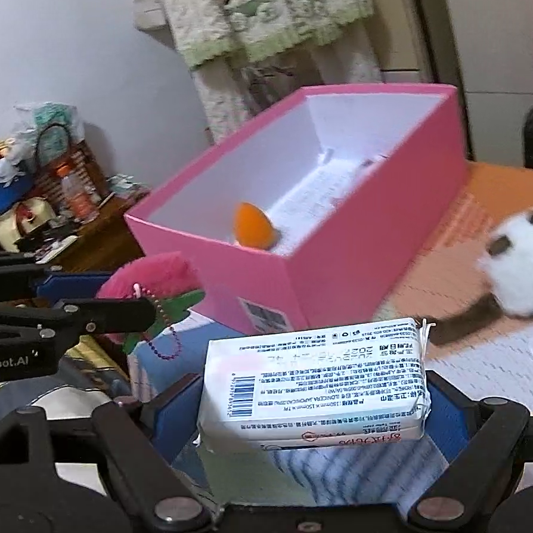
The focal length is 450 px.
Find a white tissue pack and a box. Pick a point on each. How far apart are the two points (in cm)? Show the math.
White tissue pack: at (316, 380), depth ~ 13.2 cm
Box: at (352, 243), depth ~ 30.6 cm
Offset across the image ~ 6.3 cm
Depth offset = 30.6 - 13.2 = 17.4 cm
Straight-line distance = sqrt(offset across the image**2 + depth offset**2) = sqrt(6.3**2 + 17.4**2) = 18.5 cm
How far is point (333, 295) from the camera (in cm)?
30.4
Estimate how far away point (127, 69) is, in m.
1.35
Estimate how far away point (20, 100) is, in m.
1.13
